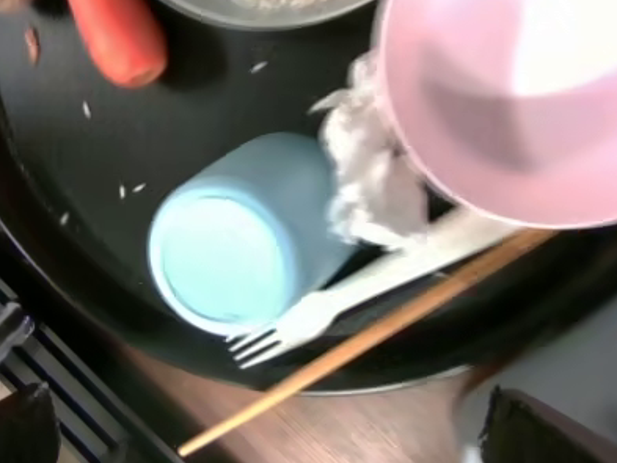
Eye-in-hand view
Q: If someone said the chopstick at x=385, y=336 is farther from the camera than the blue cup at x=230, y=251, would they be wrong or right? Return JSON.
A: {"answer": "right"}
Q: Which of the blue cup at x=230, y=251 or the chopstick at x=385, y=336 survives longer if the picture is cropped downward from its top? Return JSON.
A: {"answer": "the chopstick"}
Q: If something struck the pink bowl at x=575, y=79 on its right as seen in the photo, would the pink bowl at x=575, y=79 move toward the edge or the middle of the frame? Return JSON.
A: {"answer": "the middle"}
Q: Sideways bump of the chopstick at x=385, y=336 with the gripper: trailing edge is right or left, camera view? Return JSON.
A: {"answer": "left"}
Q: Which way, right or left, should the pink bowl at x=575, y=79 be pushed, as seen from the camera, to bring it to the middle of the picture? Return JSON.
A: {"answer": "left"}
